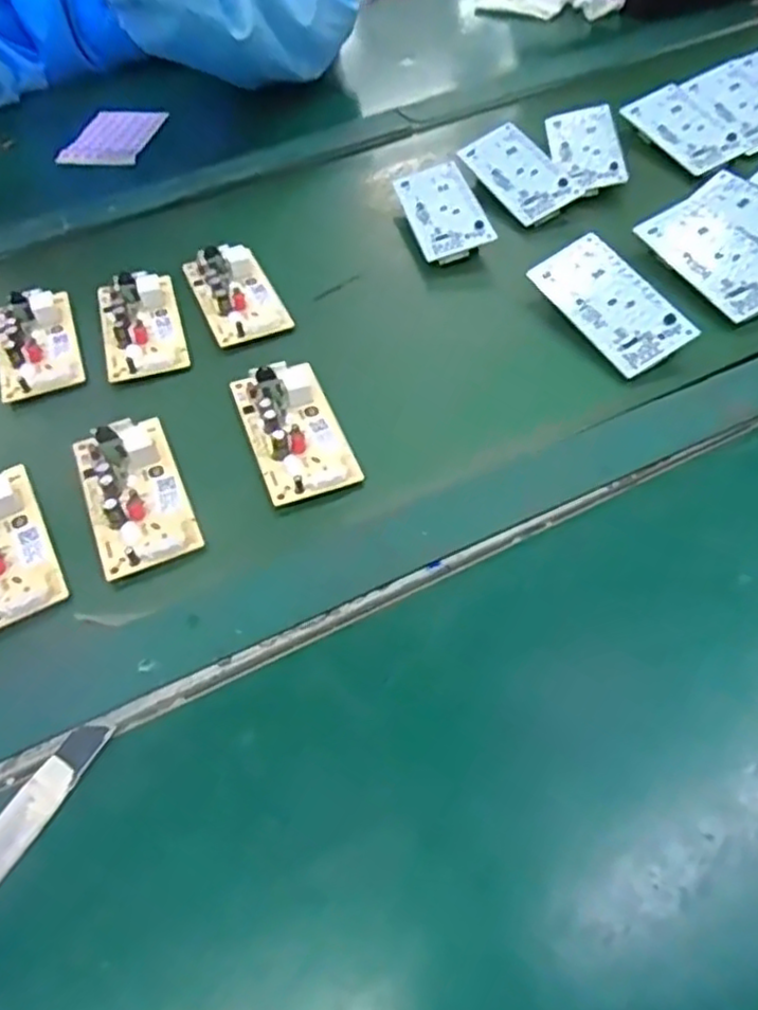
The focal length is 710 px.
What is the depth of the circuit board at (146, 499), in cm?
41.9
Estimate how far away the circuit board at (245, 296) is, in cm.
53.2
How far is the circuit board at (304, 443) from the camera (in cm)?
44.4
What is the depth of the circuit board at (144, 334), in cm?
51.6
